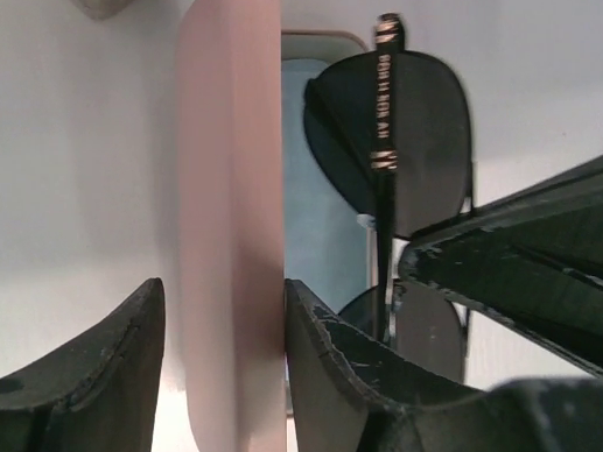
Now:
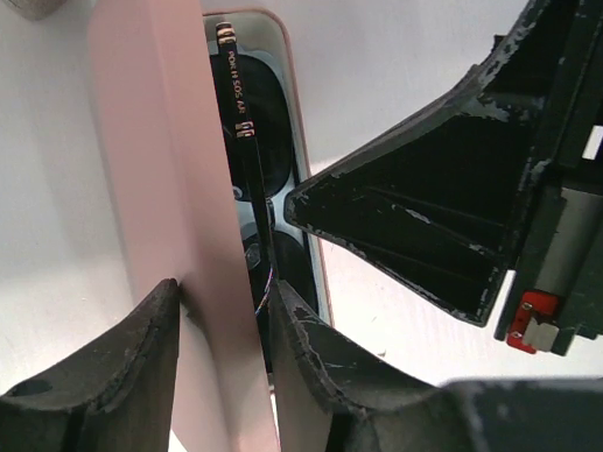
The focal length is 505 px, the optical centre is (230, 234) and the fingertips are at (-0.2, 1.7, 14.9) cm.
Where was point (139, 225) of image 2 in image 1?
[185, 225]
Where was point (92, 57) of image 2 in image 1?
[178, 68]
